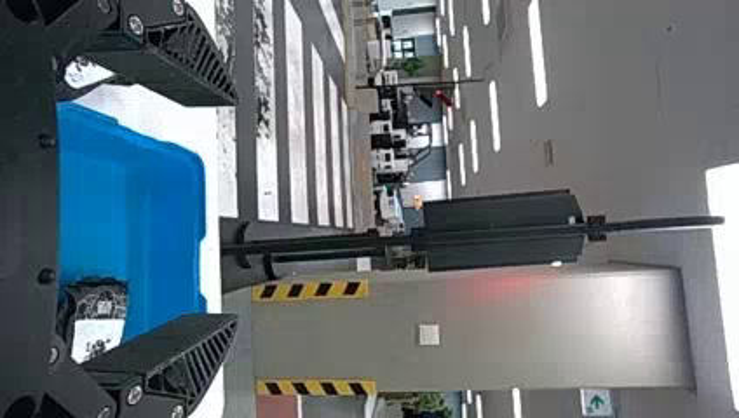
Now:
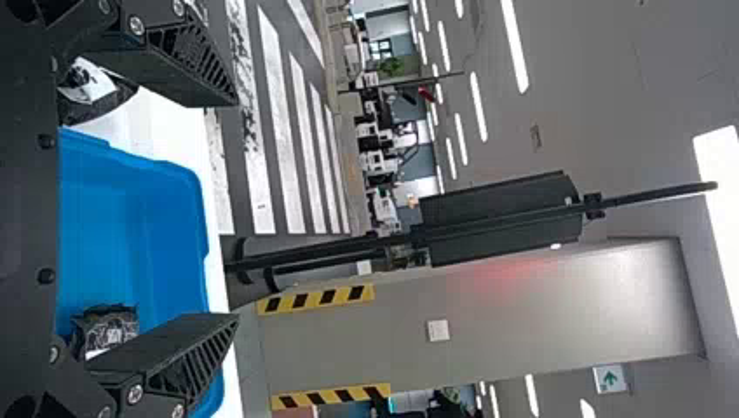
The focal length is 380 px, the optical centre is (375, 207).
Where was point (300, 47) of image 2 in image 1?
[323, 40]
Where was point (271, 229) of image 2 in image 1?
[274, 216]
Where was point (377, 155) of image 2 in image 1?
[388, 154]
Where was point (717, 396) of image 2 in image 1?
out of view
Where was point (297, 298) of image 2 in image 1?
[292, 288]
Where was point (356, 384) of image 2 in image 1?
[342, 378]
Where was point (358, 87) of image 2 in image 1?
[376, 84]
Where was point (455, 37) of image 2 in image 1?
[479, 44]
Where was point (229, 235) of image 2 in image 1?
[231, 219]
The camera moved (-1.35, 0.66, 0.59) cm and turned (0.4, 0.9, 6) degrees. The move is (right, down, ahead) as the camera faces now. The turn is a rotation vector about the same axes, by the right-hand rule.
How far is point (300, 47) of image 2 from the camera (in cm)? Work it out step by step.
Same point in image 1: (323, 40)
Lens distortion: small
Without the rotation = (323, 40) rotated by (-0.4, -0.9, -6) degrees = (300, 49)
Parallax in y = 49 - 47 = 2 px, too small to triangulate
Estimated depth ≈ 525.8 cm
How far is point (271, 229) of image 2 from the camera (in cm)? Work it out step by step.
Same point in image 1: (274, 216)
Lens distortion: small
Without the rotation = (274, 216) rotated by (-0.4, -0.9, -6) degrees = (269, 230)
Parallax in x = 269 - 271 = -2 px, too small to triangulate
Estimated depth ≈ 305.4 cm
